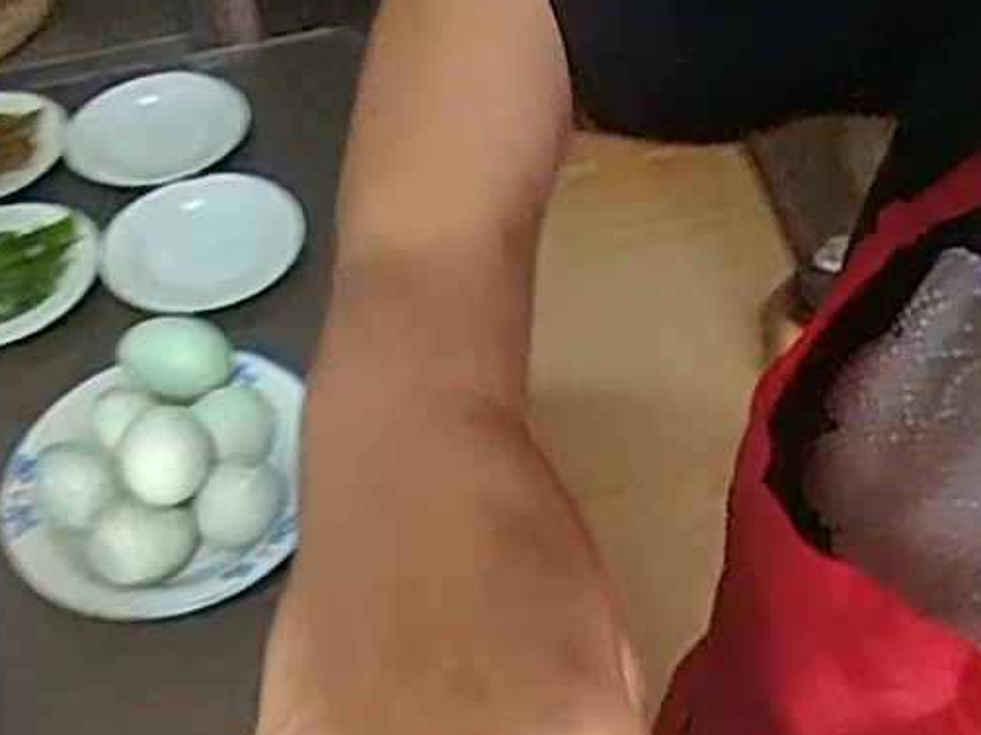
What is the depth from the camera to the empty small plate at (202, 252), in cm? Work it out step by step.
Opposite edges: (99, 273), (304, 219)
Actual span parallel to the image plane ≈ 13.9 cm
Span in the image = √((304 − 99)² + (273 − 219)²) = 212 px
Focal length ≈ 1160 px
Depth = focal length × actual span / span in the image = 1160 × 13.9 / 212 = 76.1 cm
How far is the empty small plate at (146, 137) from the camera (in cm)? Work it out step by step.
Opposite edges: (64, 157), (249, 103)
Actual span parallel to the image plane ≈ 13.9 cm
Span in the image = √((249 − 64)² + (157 − 103)²) = 193 px
Depth = focal length × actual span / span in the image = 1160 × 13.9 / 193 = 83.5 cm
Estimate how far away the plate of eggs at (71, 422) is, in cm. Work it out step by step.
Opposite edges: (0, 490), (295, 490)
Actual span parallel to the image plane ≈ 15.1 cm
Span in the image = 295 − 0 = 295 px
Depth = focal length × actual span / span in the image = 1160 × 15.1 / 295 = 59.4 cm
